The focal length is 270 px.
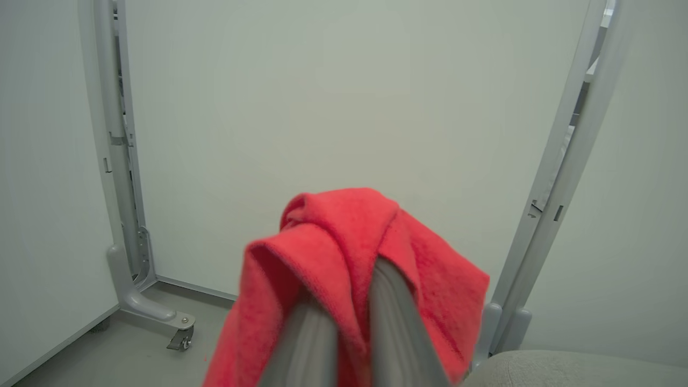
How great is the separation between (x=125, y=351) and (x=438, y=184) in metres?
0.796

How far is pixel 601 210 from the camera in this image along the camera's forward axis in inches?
19.07

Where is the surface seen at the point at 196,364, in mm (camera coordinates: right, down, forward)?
(-334, 392, 580)

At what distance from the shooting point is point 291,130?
0.548 metres

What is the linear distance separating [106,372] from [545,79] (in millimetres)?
1043

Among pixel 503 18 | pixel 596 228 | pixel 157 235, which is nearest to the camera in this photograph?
pixel 503 18

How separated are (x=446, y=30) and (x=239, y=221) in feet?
1.915

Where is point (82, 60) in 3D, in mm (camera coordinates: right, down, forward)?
(-481, -243, 453)

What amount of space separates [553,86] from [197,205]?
0.782 metres

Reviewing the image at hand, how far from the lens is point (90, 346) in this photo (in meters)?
0.571

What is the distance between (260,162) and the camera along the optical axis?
22.81 inches

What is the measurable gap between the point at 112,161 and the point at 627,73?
1.015m

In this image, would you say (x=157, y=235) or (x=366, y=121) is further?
(x=157, y=235)

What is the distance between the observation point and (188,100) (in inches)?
22.29

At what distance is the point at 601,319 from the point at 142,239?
3.648ft

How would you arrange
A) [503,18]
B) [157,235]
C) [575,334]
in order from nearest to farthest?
[503,18] < [575,334] < [157,235]

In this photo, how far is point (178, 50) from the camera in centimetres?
53.5

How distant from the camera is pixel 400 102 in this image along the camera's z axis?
49.8 cm

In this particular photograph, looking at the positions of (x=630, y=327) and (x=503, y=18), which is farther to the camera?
(x=630, y=327)

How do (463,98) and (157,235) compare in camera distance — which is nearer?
(463,98)

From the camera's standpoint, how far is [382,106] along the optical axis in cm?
50.5

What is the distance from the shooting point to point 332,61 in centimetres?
49.5

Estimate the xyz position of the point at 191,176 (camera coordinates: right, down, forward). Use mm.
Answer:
(-363, -39, 619)
